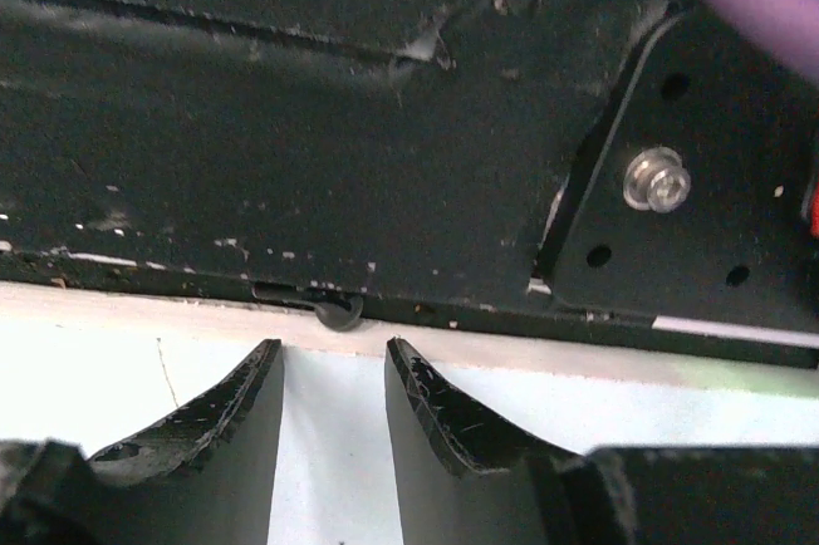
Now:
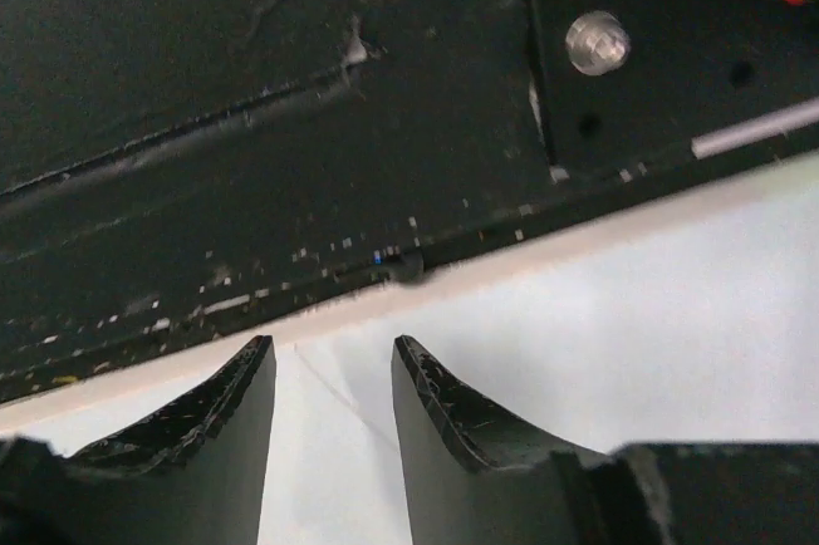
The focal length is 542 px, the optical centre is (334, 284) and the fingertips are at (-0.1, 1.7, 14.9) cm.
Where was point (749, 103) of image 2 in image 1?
[727, 306]
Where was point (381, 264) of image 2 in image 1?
[316, 297]
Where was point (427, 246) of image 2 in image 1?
[372, 298]
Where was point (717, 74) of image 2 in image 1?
[722, 264]
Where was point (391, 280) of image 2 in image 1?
[308, 313]
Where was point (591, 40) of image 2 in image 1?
[657, 173]
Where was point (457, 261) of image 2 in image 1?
[381, 321]
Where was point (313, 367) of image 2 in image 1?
[168, 367]
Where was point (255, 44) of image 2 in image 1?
out of view
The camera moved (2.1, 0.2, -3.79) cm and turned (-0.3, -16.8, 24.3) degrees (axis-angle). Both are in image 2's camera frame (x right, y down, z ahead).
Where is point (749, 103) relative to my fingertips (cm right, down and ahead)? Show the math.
In image 1: (727, 306)
Lens distortion: small
Without the rotation = (727, 306) rotated by (0.3, 16.8, -24.3) degrees = (1002, 52)
Shift in x = 1002 - 749 = 253 px
Pixels from centre = 1002 - 334 = 668 px
Depth = (focal length × move right - pixels from centre × move ahead) / shift = (542 × 2.1 - 668 × (-3.79)) / 253 = (1138.2 - (-2531.72)) / 253 = 3669.92 / 253 = 14.5 cm
Right of the camera = (x - centre x) × depth / focal length = (749 - 334) × 14.5 / 542 = 11.1 cm
Down from the camera = (y - centre y) × depth / focal length = (103 - 284) × 14.5 / 542 = -4.8 cm
Offset = (right, down, depth) - fingertips = (11.1, -4.8, 14.5) - (-0.1, 1.7, 14.9) = (11.2, -6.5, -0.4) cm
Is that point where the fingertips would close? no
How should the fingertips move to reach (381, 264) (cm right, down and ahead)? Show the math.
In image 1: (316, 297)
Lens distortion: small
Without the rotation = (316, 297) rotated by (0.3, 16.8, -24.3) degrees = (480, 267)
Shift in x = 480 - 381 = 99 px
Pixels from centre = 480 - 334 = 146 px
Depth = (focal length × move right - pixels from centre × move ahead) / shift = (542 × 2.1 - 146 × (-3.79)) / 99 = (1138.2 - (-553.34)) / 99 = 1691.54 / 99 = 17.1 cm
Right of the camera = (x - centre x) × depth / focal length = (381 - 334) × 17.1 / 542 = 1.5 cm
Down from the camera = (y - centre y) × depth / focal length = (264 - 284) × 17.1 / 542 = -0.6 cm
Offset = (right, down, depth) - fingertips = (1.5, -0.6, 17.1) - (-0.1, 1.7, 14.9) = (1.6, -2.3, 2.2) cm
Is that point where the fingertips would close? no
